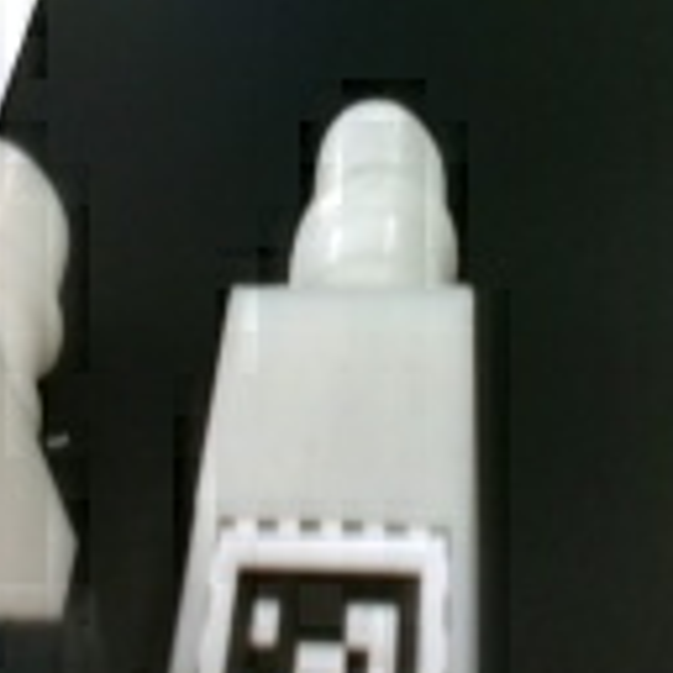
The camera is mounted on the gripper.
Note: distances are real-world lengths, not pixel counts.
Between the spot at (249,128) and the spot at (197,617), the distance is 8.5 centimeters.
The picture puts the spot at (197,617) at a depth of 9.1 centimeters.
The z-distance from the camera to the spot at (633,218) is 14.3 centimeters.
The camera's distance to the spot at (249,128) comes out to 16.6 centimeters.
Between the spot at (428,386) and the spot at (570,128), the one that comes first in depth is the spot at (428,386).
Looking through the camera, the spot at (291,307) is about 10.6 centimeters away.
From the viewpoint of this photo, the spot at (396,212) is 11.9 centimeters away.
